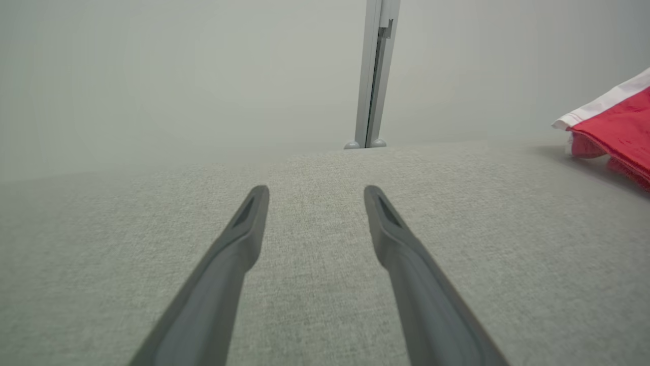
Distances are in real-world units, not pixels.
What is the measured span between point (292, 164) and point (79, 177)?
0.752 feet

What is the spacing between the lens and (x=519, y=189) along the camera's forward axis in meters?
0.219

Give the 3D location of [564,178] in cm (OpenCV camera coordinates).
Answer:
(24.0, 0.2, 24.0)

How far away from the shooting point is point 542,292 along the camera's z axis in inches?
5.17

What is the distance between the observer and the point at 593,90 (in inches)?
25.27

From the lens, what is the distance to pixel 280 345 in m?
0.110

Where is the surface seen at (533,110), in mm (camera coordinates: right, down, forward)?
(562, -177, 651)

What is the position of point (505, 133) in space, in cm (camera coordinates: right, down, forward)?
(49.8, -11.8, 67.3)

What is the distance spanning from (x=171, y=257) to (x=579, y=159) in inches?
16.69

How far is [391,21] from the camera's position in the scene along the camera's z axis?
49.1 cm

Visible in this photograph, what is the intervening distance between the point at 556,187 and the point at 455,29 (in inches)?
17.30

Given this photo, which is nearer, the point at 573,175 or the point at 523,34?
the point at 573,175

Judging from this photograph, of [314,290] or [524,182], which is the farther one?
[524,182]

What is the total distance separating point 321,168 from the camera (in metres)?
0.262

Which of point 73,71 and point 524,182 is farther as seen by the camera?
point 73,71

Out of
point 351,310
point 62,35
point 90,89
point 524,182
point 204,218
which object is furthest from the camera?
point 90,89

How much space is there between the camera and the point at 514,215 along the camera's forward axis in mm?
187

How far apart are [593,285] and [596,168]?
20.6 centimetres

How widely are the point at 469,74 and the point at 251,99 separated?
0.500 m

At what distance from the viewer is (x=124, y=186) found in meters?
0.233

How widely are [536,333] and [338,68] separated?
509mm

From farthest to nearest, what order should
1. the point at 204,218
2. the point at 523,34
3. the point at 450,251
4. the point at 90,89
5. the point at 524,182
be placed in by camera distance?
the point at 523,34 > the point at 90,89 > the point at 524,182 > the point at 204,218 > the point at 450,251

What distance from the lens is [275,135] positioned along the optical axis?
22.44 inches
